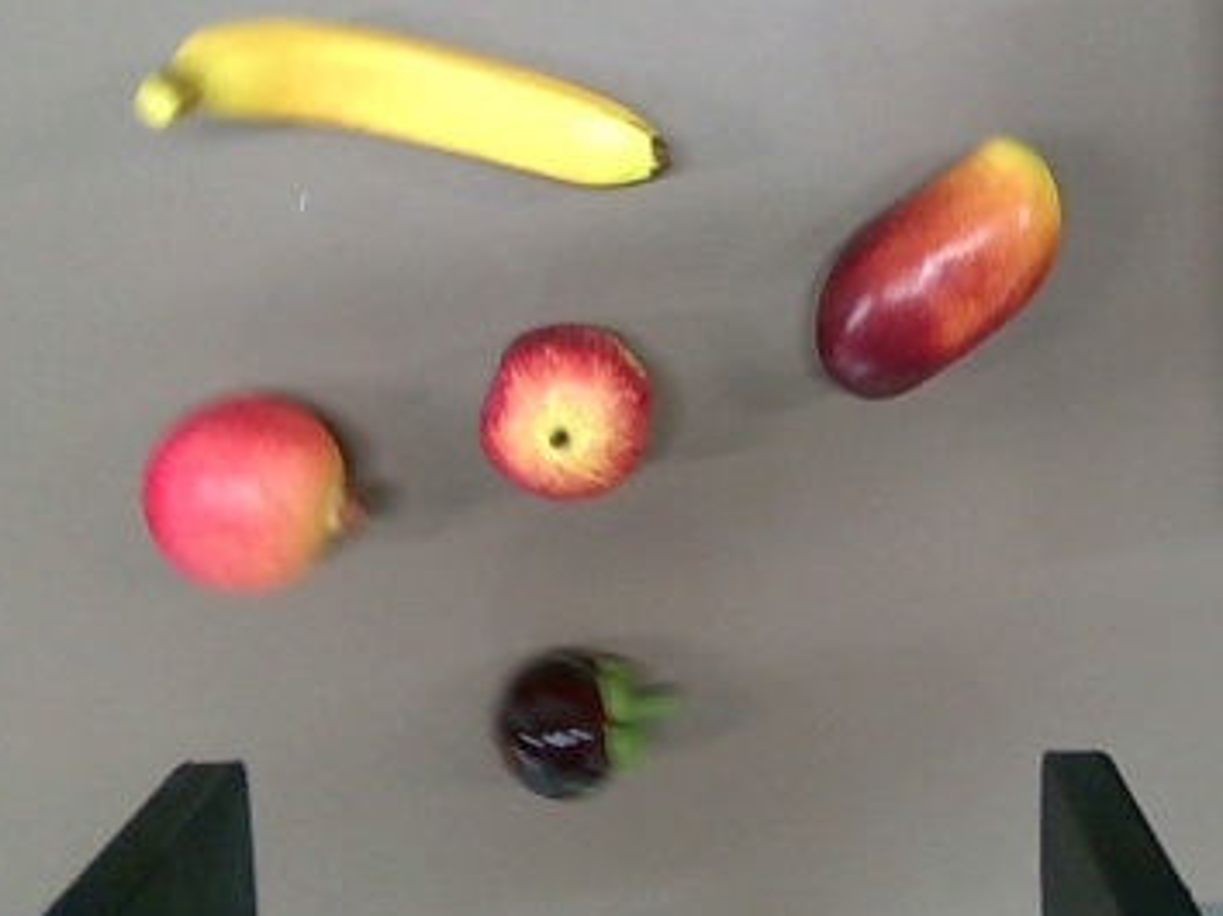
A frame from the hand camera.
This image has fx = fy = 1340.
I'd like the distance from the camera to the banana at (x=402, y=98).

51.2 centimetres

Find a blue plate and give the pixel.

blue plate not found

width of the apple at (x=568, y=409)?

6.5 centimetres

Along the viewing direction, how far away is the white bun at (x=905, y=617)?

no white bun visible

